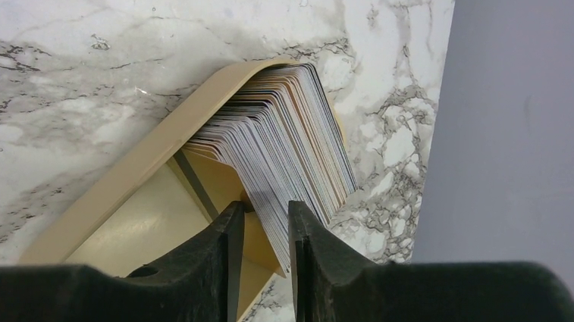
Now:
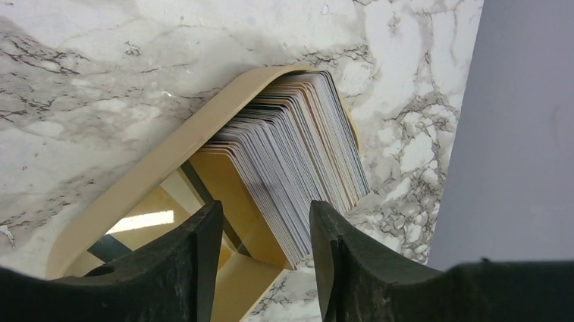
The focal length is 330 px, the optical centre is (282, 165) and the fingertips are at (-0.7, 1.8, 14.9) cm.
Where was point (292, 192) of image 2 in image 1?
[279, 190]
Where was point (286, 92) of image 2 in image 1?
[269, 86]
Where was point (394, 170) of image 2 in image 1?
[378, 164]
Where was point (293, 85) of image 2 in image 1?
[275, 80]
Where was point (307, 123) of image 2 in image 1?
[292, 118]
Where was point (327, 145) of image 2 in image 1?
[313, 141]
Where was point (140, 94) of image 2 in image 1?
[111, 92]
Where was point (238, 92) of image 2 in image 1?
[218, 88]
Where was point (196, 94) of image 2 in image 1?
[173, 91]
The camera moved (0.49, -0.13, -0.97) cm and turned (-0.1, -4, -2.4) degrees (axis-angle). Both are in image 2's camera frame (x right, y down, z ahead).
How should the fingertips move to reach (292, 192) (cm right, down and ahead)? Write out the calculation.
Match in image 1: (279, 190)
Lens distortion: small
With the camera's turn undone = (279, 190) rotated by (0.1, 4, 2.4) degrees = (301, 190)
Parallax in x = 301 - 292 = 9 px, too small to triangulate
Depth ≈ 18.0 cm
Right of the camera = (x - centre x) × depth / focal length = (292 - 282) × 18.0 / 330 = 0.5 cm
Down from the camera = (y - centre y) × depth / focal length = (192 - 165) × 18.0 / 330 = 1.5 cm
From the fingertips = (right, down, depth) - fingertips = (0.5, 1.5, 18.0) - (-0.7, 1.8, 14.9) = (1.2, -0.3, 3.1) cm
Between the fingers? no
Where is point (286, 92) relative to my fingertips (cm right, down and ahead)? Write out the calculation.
Match in image 1: (269, 86)
Lens distortion: small
With the camera's turn undone = (269, 86) rotated by (0.1, 4, 2.4) degrees = (295, 85)
Parallax in x = 295 - 286 = 9 px, too small to triangulate
Depth ≈ 17.7 cm
Right of the camera = (x - centre x) × depth / focal length = (286 - 282) × 17.7 / 330 = 0.2 cm
Down from the camera = (y - centre y) × depth / focal length = (92 - 165) × 17.7 / 330 = -3.9 cm
From the fingertips = (right, down, depth) - fingertips = (0.2, -3.9, 17.7) - (-0.7, 1.8, 14.9) = (0.9, -5.7, 2.8) cm
Between the fingers? no
